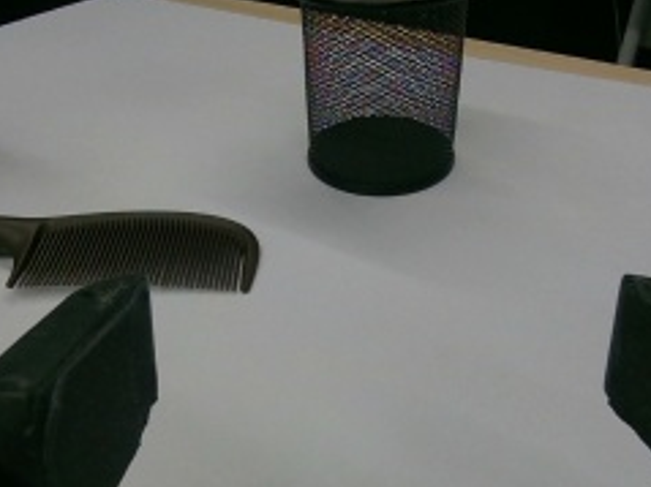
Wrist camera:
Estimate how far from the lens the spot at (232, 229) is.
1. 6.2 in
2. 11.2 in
2
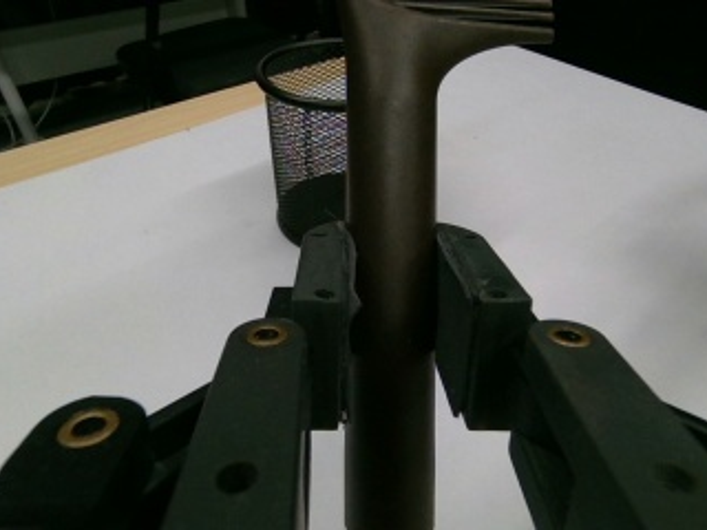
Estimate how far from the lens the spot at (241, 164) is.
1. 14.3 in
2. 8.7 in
1
